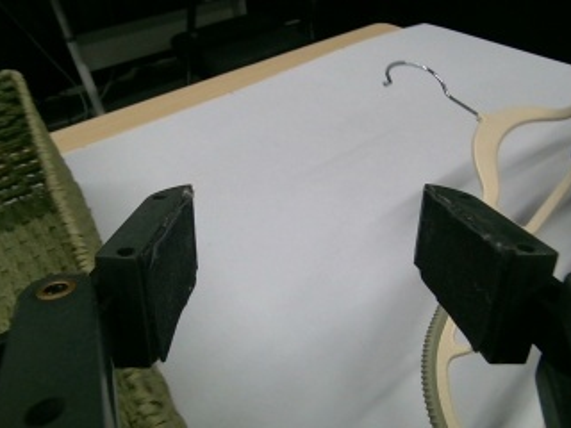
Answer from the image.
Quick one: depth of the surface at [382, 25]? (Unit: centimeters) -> 74.0 centimeters.
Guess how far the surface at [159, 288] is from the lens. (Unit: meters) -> 0.079 meters.
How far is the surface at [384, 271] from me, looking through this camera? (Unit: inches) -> 11.7 inches.
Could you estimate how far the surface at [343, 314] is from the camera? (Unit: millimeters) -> 273 millimeters.
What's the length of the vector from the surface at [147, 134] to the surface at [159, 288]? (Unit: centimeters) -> 41.6 centimeters.
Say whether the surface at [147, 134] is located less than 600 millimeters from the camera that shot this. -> Yes.
